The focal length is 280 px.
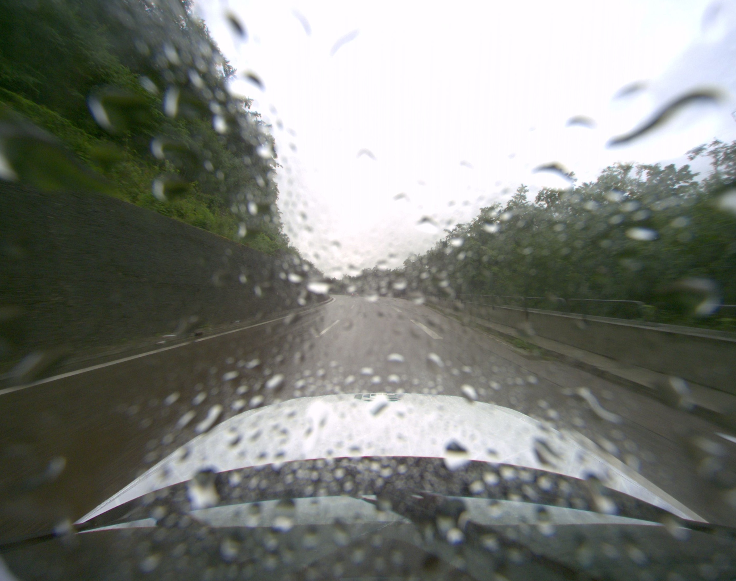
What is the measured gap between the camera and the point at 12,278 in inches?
241

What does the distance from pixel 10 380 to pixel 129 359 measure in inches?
67.3

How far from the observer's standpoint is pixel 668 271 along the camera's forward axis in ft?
29.4

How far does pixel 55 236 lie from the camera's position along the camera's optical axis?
7299 millimetres

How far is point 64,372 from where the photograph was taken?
17.5ft

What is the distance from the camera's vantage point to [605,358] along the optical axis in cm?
524

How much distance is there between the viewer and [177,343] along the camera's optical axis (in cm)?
840

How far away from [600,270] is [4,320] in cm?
2110

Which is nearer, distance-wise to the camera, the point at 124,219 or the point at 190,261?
the point at 124,219

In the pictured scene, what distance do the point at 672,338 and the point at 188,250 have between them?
615 inches

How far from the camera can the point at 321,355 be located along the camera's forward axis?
258 inches

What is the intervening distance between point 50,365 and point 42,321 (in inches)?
58.0

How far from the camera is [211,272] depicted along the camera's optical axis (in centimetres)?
1410

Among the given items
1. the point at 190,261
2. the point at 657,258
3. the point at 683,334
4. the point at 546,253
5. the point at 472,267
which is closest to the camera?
the point at 683,334

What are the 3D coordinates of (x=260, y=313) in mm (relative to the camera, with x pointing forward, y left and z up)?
(18252, 7491, -1611)

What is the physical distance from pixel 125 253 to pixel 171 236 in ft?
8.92

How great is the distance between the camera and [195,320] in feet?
38.4

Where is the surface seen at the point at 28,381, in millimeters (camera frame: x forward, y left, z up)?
(4806, 6021, -1594)

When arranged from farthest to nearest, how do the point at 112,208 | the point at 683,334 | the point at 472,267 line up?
the point at 472,267 > the point at 112,208 > the point at 683,334

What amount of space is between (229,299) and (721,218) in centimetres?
1844

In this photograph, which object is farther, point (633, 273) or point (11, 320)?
point (633, 273)

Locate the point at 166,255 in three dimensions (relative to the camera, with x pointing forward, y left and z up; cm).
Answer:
(1111, 834, 133)
